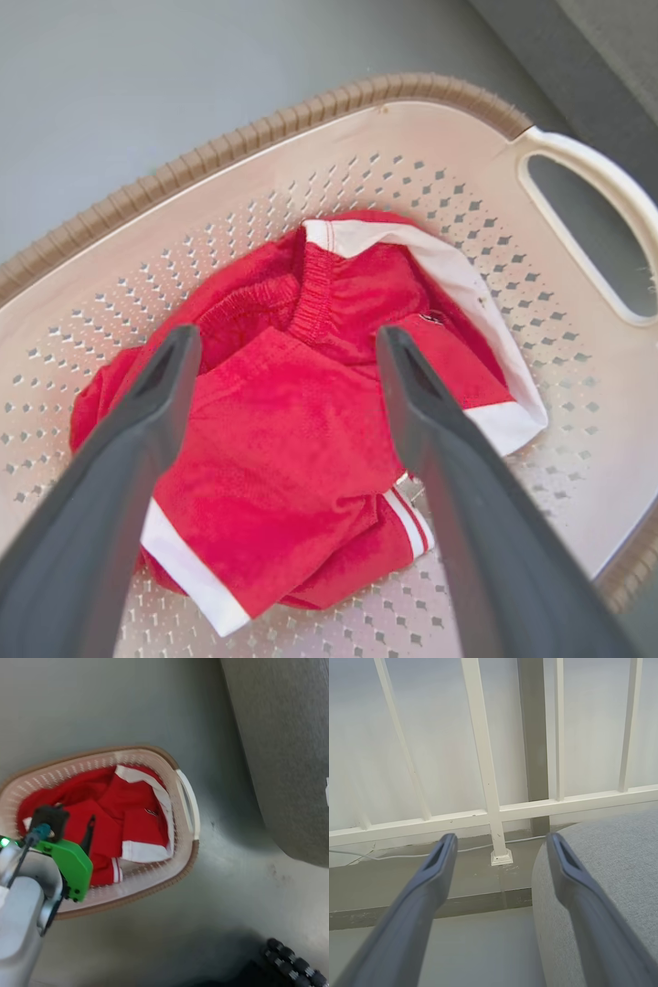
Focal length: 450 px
- camera-to-clothing @ (274, 429) distance (millimetres): 224
- distance camera to the spot at pixel (240, 248) (millimetres): 251
- Distance (the clothing @ (274, 429), the spot at pixel (261, 54)) (millimetres): 305
- est. distance the spot at pixel (234, 576) to the spot at pixel (240, 248) (millimetres): 172
